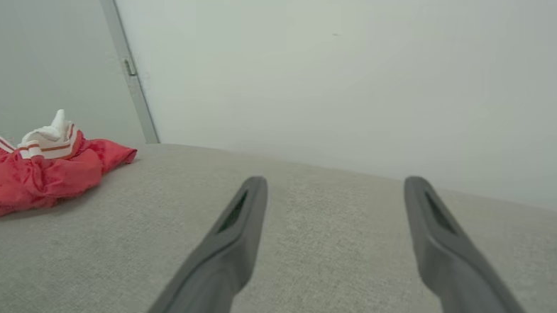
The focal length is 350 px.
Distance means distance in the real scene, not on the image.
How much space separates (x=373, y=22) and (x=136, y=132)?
671 mm

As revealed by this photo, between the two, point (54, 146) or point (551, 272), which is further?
point (54, 146)

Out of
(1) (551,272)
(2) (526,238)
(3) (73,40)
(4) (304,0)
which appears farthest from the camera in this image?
(3) (73,40)

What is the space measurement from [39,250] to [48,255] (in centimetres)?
2.1

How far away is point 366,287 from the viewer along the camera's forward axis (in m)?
0.248

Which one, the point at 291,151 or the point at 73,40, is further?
the point at 73,40

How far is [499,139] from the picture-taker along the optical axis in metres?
0.463

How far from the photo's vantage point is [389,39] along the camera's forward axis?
1.678ft

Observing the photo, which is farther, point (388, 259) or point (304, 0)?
point (304, 0)

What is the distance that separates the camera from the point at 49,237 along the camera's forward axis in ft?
1.275

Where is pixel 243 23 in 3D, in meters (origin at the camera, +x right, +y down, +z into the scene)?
(-0.063, -0.249, 0.668)

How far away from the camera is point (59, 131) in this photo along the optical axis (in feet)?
1.592

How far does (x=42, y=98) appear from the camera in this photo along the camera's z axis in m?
0.769

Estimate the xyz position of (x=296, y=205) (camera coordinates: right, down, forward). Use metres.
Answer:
(0.020, 0.052, 0.374)

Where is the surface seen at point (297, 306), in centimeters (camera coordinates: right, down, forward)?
(1.4, 10.7, 24.3)

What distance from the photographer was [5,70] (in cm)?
71.3

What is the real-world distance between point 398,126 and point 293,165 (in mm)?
192

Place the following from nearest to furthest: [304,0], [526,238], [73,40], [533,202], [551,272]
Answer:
[551,272] → [526,238] → [533,202] → [304,0] → [73,40]

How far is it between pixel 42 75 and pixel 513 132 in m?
0.871

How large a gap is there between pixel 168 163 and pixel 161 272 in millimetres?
278

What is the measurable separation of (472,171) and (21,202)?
1.957 ft

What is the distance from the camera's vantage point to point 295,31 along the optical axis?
60.8 centimetres

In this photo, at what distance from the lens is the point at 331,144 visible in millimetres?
646
